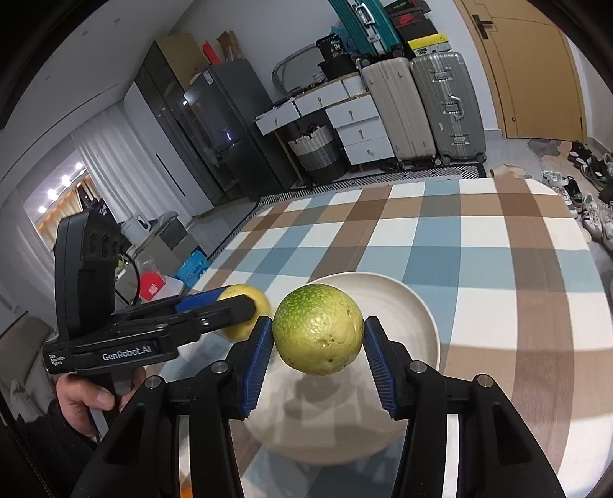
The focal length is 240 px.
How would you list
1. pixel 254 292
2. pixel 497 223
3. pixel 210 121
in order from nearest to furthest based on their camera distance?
pixel 254 292
pixel 497 223
pixel 210 121

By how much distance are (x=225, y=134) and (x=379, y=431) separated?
2.425 m

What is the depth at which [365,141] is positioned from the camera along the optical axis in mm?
1495

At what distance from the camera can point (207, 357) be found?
0.975 feet

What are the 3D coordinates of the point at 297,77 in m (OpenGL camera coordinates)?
(-0.188, 1.721, -1.642)

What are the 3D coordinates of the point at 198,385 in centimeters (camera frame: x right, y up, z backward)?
(-4.0, -4.0, -6.4)

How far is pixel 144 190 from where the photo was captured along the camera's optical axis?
2.738 meters

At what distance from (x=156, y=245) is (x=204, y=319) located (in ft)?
4.625

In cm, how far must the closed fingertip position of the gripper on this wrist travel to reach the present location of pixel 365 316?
11.7

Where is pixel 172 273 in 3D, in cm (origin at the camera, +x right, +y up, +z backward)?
(-89.8, -5.0, -125.6)

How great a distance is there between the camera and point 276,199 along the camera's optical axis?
2.156 m

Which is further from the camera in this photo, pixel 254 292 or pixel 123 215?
pixel 123 215

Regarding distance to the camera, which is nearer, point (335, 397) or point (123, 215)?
point (335, 397)

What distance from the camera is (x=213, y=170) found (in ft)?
8.222

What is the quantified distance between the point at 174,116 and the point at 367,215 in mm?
2922

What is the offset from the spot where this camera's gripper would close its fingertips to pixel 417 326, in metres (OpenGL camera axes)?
(0.088, -0.018, -0.063)

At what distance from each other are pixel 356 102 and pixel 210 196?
7.864 feet

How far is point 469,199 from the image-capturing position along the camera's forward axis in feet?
0.984

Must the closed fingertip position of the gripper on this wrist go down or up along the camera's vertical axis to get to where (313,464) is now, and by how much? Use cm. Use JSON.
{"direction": "down", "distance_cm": 10.9}

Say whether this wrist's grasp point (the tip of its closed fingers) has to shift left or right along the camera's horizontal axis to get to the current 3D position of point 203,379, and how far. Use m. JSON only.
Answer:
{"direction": "left", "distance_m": 0.040}

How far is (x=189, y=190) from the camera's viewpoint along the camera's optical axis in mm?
2969

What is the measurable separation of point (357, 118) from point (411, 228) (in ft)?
4.710

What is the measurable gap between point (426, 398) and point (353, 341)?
49 mm

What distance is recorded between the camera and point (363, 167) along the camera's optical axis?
1.767 m

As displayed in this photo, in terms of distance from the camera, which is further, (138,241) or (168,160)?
(168,160)

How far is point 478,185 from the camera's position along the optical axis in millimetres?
314

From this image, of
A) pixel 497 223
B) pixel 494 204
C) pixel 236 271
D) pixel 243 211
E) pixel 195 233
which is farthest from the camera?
pixel 195 233
